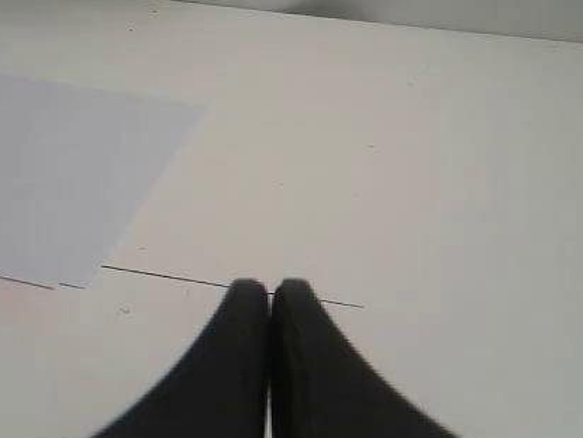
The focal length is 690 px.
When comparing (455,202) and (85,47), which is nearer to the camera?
(455,202)

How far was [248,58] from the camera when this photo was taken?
0.609 metres

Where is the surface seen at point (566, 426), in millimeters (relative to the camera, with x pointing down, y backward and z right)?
(91, -324, 122)

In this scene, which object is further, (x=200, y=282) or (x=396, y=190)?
(x=396, y=190)

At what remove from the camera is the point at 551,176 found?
19.02 inches

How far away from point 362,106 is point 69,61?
255mm

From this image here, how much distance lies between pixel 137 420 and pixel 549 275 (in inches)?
14.48

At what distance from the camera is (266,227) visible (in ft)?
1.381

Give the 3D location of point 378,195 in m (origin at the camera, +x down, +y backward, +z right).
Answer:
(-0.016, -0.455, 0.056)

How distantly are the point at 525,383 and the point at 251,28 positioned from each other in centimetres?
44.2

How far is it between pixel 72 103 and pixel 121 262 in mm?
196

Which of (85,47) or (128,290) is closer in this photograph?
(128,290)

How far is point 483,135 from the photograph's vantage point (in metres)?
0.523

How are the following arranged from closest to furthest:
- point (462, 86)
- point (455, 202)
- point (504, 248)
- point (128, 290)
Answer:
point (128, 290) → point (504, 248) → point (455, 202) → point (462, 86)

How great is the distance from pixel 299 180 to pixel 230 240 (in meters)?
0.077

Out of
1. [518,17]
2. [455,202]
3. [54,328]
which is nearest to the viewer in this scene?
[54,328]

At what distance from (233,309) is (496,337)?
0.287 meters

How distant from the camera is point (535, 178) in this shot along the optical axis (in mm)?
481

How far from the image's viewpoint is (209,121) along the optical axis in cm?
51.6

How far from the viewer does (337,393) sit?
0.080 metres

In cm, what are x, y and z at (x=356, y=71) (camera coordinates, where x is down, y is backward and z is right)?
(-12.9, -59.9, 5.7)

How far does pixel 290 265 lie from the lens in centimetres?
39.5

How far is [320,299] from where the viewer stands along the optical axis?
1.230 feet
